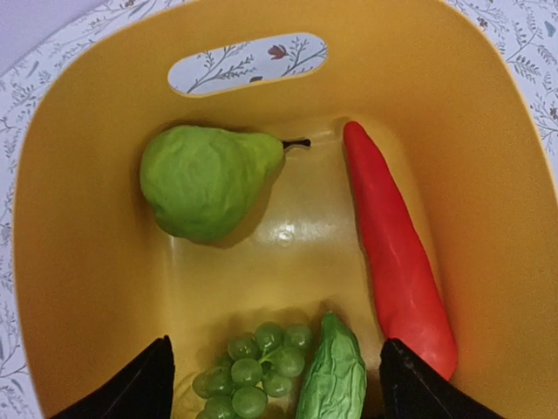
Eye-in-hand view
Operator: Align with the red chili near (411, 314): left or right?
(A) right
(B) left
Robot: A
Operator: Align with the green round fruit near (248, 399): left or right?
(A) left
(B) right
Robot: A
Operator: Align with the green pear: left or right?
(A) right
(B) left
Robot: B
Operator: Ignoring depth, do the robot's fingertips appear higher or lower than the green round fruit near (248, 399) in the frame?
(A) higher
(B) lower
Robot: A
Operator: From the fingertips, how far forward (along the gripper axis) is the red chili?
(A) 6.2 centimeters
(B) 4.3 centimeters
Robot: B
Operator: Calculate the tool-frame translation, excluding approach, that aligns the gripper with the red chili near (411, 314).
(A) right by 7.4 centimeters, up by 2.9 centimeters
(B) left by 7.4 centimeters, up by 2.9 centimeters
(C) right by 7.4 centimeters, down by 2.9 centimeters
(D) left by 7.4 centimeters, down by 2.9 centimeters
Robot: C
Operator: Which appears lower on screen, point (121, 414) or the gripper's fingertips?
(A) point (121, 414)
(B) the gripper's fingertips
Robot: A
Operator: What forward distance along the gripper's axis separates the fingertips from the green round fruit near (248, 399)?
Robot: 1.7 centimeters
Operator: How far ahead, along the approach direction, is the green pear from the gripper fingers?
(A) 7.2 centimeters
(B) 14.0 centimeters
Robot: A
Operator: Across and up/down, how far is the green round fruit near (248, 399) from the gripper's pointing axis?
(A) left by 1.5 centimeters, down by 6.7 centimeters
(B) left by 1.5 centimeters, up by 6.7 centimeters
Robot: A
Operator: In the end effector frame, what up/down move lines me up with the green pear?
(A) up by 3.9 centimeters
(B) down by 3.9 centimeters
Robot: A
